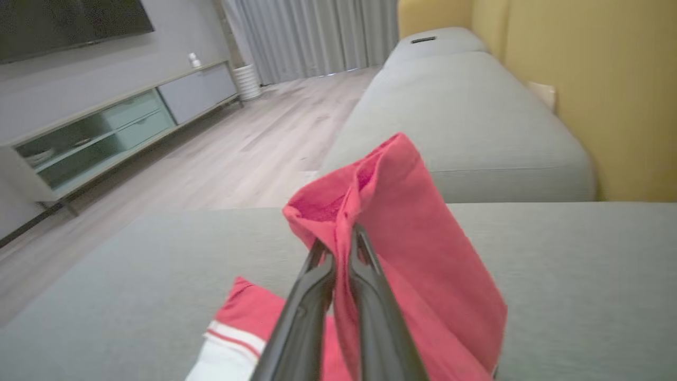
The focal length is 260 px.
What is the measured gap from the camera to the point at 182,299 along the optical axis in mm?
313

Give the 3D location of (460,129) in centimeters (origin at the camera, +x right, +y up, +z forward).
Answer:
(26.8, 18.0, 57.0)

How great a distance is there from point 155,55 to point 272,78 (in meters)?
1.74

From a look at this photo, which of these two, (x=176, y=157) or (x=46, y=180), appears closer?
(x=46, y=180)

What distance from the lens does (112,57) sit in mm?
1957

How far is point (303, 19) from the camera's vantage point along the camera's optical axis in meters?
3.23

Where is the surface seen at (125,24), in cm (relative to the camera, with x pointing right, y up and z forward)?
(-168.1, 147.2, 195.3)

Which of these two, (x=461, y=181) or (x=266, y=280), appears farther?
(x=461, y=181)

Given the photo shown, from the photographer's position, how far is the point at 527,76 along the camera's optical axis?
34.01 inches

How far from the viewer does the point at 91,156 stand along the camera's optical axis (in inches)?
67.84

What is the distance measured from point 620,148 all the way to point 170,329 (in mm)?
720

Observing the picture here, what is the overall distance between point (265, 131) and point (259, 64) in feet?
7.57

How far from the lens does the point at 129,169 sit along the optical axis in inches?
81.16

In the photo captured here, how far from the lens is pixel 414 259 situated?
0.14 metres

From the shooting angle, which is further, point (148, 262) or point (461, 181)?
point (461, 181)

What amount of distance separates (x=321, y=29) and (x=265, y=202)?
3.05m

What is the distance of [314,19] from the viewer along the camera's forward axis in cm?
320.1
